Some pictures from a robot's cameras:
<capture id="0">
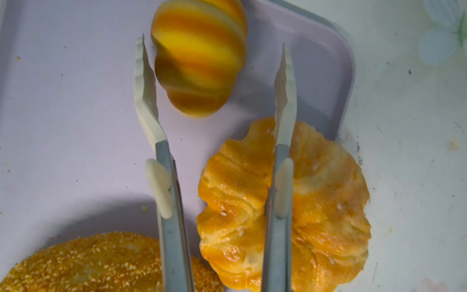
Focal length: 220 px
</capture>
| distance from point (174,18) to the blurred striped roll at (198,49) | 1 inch |
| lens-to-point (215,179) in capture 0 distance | 6 inches |
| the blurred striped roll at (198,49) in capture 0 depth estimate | 6 inches |
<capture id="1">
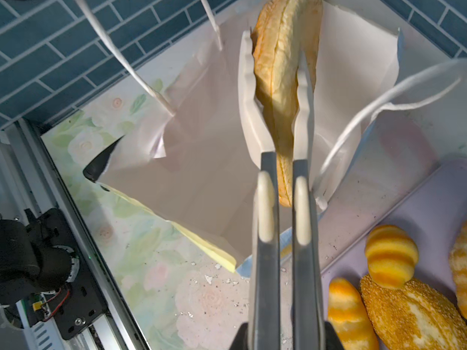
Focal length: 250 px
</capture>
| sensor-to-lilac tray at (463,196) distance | 14 inches |
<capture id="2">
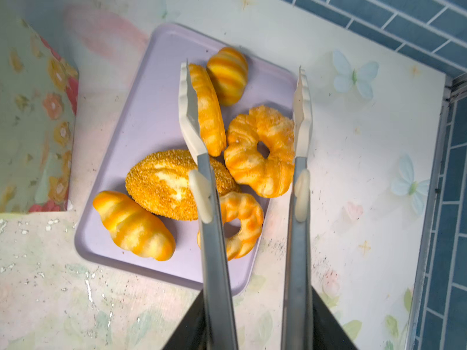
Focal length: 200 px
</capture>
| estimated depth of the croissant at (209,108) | 11 inches |
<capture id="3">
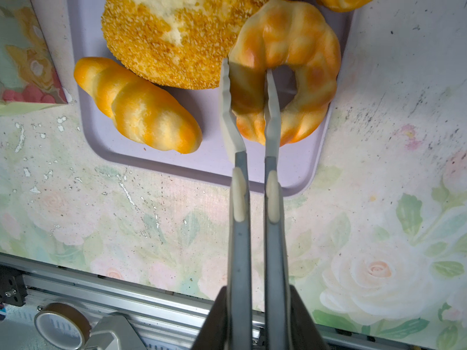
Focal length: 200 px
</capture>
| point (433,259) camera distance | 8 inches |
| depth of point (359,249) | 9 inches |
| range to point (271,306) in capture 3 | 3 inches |
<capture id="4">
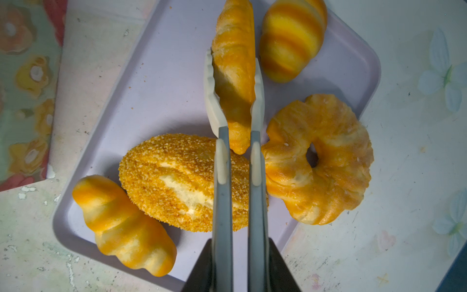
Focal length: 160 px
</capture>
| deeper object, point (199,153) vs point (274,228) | point (274,228) |
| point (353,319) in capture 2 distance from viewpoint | 13 inches |
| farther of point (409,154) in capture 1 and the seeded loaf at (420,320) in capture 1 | point (409,154) in capture 1 |
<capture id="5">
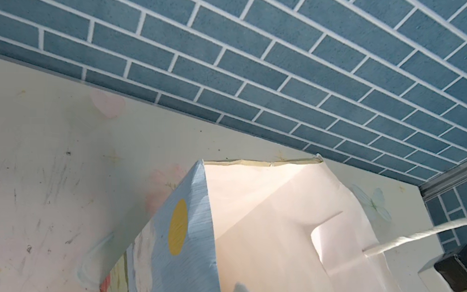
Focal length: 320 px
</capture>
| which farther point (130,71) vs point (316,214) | point (130,71) |
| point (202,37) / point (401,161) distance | 24 inches |
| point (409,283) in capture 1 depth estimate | 12 inches |
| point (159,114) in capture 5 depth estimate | 22 inches |
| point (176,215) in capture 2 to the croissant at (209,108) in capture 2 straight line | 6 inches |
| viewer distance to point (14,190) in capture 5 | 14 inches |
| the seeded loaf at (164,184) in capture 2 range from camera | 11 inches |
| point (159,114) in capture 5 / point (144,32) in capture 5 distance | 5 inches |
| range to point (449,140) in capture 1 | 15 inches |
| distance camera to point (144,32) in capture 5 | 19 inches |
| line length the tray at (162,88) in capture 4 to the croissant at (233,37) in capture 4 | 4 inches |
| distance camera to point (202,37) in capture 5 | 20 inches |
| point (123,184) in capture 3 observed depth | 11 inches |
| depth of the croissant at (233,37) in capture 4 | 5 inches |
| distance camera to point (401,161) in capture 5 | 33 inches |
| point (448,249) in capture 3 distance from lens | 8 inches |
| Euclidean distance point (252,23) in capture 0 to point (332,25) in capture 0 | 3 inches |
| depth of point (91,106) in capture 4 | 7 inches |
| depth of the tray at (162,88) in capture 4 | 8 inches |
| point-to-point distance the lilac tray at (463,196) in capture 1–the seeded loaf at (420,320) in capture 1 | 8 inches |
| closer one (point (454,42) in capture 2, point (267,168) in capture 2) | point (267,168) in capture 2 |
